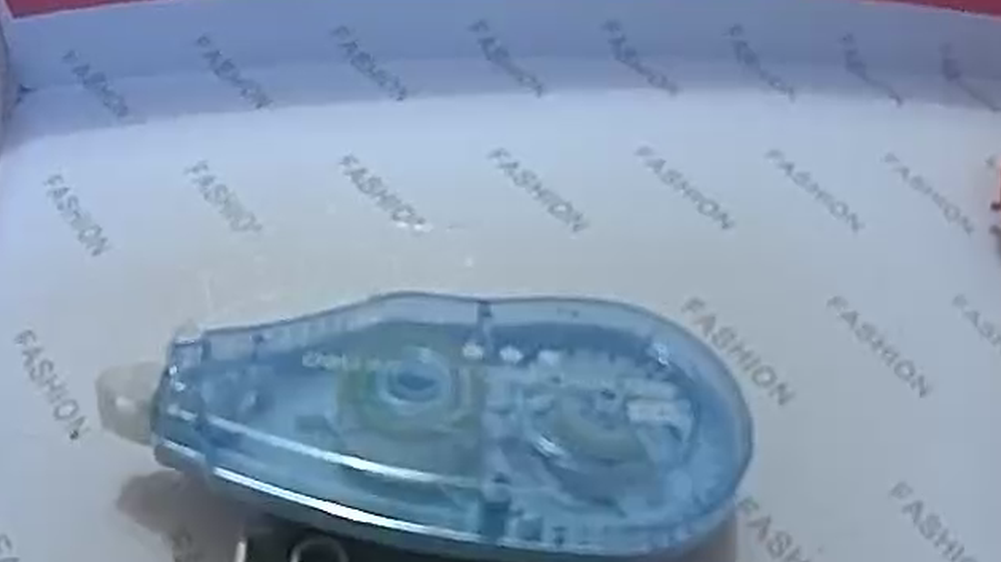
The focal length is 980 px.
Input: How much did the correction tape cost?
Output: Can't tell from the photo.
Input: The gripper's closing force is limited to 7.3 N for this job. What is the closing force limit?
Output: The closing force limit is 7.3 N.
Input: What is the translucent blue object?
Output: A correction tape dispenser.
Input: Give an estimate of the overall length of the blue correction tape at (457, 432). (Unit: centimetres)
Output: It's 8.0 centimeters long.
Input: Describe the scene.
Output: A translucent blue correction tape dispenser lies on a pale surface printed with the word FASHION in repeated diagonal text. Part of a dark object with metallic-looking pieces shows at the bottom edge, and there is some red along the top edge.
